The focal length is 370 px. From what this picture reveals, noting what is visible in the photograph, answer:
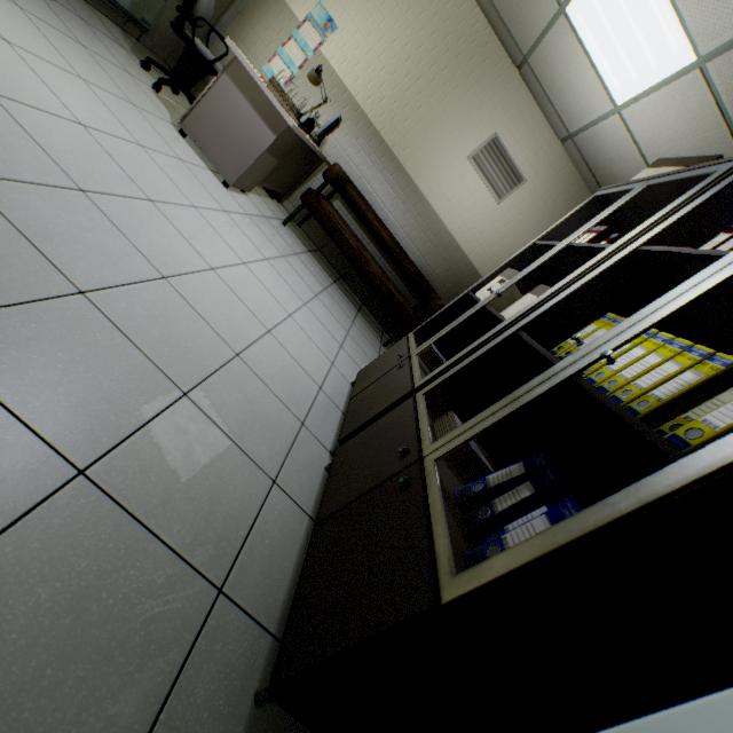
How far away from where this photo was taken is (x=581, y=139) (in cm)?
425

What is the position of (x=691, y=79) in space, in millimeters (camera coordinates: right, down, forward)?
(2355, -2081, 2658)

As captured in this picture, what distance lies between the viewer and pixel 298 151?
405cm

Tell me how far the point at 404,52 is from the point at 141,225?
14.4ft

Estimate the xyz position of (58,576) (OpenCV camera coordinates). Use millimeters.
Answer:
(-662, 452, 789)

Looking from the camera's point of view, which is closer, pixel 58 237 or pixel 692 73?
pixel 58 237

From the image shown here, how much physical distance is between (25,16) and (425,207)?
159 inches

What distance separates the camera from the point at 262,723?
3.07 ft

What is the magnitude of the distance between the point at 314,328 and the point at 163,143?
1844 millimetres

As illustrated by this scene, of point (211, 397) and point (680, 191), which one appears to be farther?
point (680, 191)

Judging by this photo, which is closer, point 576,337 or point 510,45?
point 576,337

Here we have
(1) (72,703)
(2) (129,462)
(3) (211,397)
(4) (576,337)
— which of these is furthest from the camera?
(3) (211,397)

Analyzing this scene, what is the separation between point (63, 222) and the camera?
1453mm

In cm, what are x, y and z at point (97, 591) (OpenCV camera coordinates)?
(-61, 51, 83)

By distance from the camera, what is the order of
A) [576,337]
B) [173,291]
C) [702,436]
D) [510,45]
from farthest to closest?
[510,45], [173,291], [576,337], [702,436]

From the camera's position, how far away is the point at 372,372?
265cm

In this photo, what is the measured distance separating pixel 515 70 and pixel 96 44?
441cm

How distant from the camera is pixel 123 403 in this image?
1173mm

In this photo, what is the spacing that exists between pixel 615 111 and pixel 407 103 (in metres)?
2.38

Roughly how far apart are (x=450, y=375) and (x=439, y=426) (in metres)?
0.25

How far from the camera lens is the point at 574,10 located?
3156 mm

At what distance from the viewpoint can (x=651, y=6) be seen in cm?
256

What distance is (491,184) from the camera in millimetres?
4898
